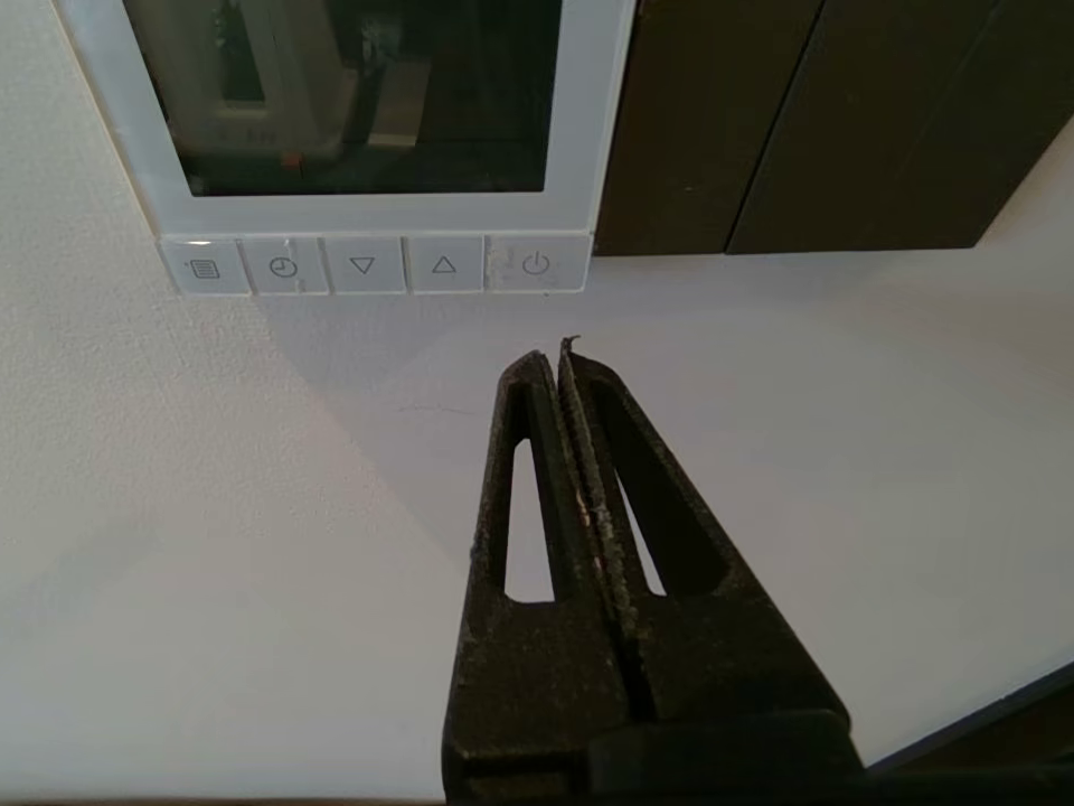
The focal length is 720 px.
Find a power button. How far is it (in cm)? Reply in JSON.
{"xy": [535, 265], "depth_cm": 14.6}
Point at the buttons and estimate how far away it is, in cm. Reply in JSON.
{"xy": [366, 265], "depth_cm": 14.8}
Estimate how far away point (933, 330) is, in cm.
19.6
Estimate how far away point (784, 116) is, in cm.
12.8
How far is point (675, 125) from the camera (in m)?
0.129
